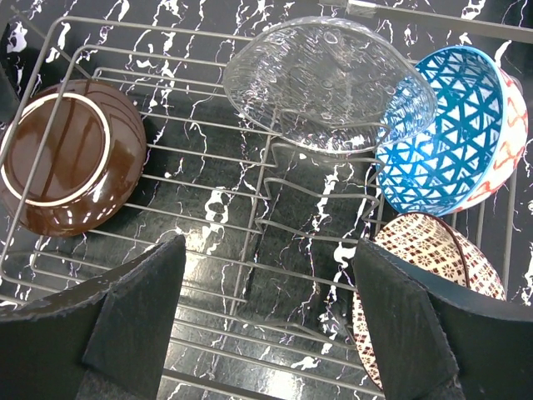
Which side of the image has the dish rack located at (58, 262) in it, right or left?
Left.
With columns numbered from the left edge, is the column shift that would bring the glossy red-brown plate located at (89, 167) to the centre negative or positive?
Positive.
